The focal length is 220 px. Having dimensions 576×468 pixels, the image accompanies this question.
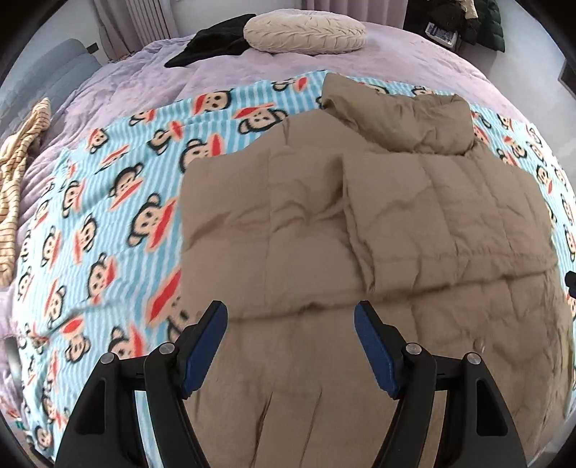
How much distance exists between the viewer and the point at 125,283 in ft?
0.68

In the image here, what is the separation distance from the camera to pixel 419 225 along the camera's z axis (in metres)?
0.17

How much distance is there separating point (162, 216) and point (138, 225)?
0.132 ft

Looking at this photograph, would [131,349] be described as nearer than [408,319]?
No

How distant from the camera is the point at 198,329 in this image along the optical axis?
0.08m

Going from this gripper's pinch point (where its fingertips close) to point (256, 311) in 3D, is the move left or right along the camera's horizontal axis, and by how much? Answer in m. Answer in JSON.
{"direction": "left", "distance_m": 0.026}

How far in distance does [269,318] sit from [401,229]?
0.436 feet

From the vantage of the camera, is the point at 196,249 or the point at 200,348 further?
the point at 196,249

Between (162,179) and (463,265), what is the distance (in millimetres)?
374

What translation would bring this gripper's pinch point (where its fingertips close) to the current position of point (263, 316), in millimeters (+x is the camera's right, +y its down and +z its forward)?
(-21, 22, 41)

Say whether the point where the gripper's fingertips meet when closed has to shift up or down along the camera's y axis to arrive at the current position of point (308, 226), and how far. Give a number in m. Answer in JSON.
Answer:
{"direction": "up", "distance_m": 0.052}

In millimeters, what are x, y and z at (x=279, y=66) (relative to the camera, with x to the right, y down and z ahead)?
(-24, -408, 383)

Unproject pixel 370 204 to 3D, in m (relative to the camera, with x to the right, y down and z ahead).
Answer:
(0.069, -0.036, 0.182)

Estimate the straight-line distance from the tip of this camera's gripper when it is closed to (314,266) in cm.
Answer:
5.2

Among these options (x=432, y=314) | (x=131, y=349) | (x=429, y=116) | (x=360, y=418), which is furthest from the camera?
(x=429, y=116)

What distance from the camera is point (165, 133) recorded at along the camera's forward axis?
11.64 inches

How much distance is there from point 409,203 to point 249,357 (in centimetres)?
19.1

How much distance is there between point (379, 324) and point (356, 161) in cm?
16.0

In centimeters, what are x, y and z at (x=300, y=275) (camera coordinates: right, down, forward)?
(0.8, 2.2, 17.2)

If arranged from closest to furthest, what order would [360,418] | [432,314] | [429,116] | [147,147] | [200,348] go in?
[200,348] → [360,418] → [432,314] → [429,116] → [147,147]

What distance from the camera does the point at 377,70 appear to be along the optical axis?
367 millimetres

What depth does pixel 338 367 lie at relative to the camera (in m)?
0.15

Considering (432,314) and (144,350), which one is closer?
(432,314)

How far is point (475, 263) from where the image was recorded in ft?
0.52

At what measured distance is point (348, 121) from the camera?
232 mm

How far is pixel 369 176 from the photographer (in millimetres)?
188

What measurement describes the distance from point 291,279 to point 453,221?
0.16m
